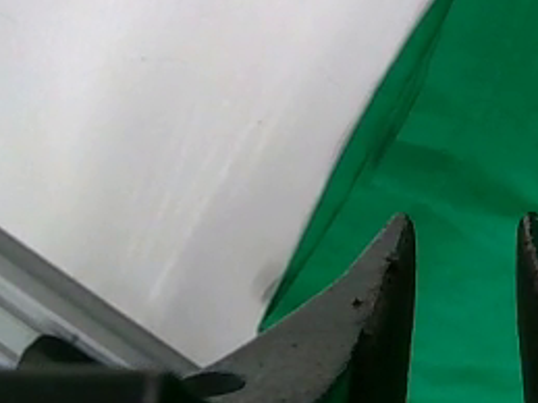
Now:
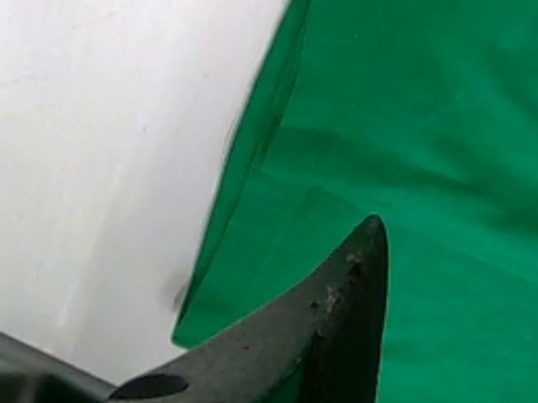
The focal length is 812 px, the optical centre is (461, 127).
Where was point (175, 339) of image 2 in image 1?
[260, 330]
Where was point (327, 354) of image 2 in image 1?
on the gripper
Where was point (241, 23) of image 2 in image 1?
[371, 31]
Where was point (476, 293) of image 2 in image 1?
out of view
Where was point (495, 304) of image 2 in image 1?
out of view
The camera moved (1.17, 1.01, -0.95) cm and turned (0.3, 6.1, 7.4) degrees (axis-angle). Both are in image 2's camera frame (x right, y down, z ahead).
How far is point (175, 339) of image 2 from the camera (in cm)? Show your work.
Match in image 1: (260, 330)
Lens distortion: small
Corrected for the turn = (260, 330) rotated by (-0.3, -6.1, -7.4) degrees = (195, 372)
Shift in y = 372 − 339 = 33 px
Pixels from centre = 372 − 127 = 245 px
Depth = (focal length × move down − pixels from centre × move ahead) / shift = (812 × 1.01 − 245 × (-0.95)) / 33 = (820.12 − (-232.75)) / 33 = 1052.87 / 33 = 31.9 cm
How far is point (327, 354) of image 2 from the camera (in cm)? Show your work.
Match in image 1: it moves with the camera, so can't triangulate
Estimated depth ≈ 9.0 cm
